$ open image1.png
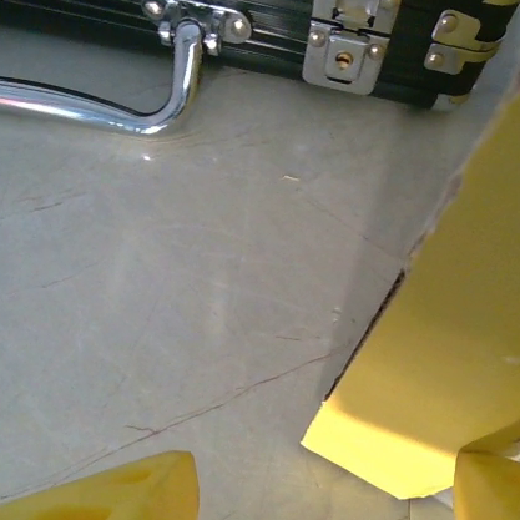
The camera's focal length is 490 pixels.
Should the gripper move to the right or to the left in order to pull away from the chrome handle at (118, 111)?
right
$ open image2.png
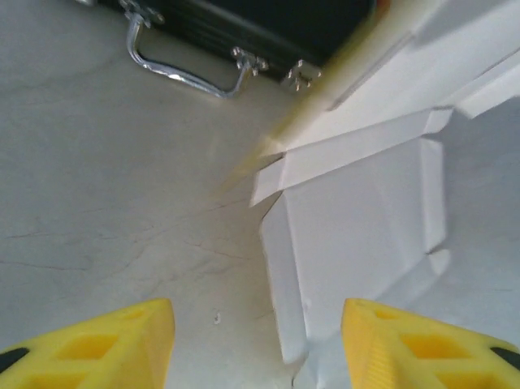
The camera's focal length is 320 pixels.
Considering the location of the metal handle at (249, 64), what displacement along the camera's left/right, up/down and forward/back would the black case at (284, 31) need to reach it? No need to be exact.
left by 3cm, down by 2cm, forward by 2cm
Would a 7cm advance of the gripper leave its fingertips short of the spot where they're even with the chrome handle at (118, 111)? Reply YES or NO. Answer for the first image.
YES
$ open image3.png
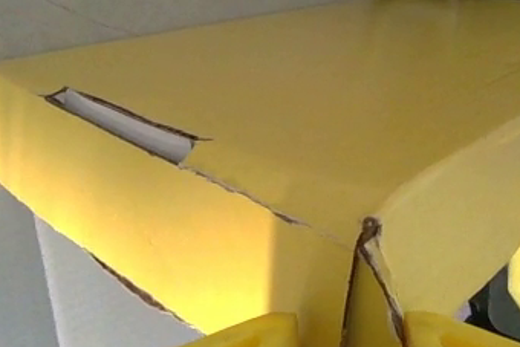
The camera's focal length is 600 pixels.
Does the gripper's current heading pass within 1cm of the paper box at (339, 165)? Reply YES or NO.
NO
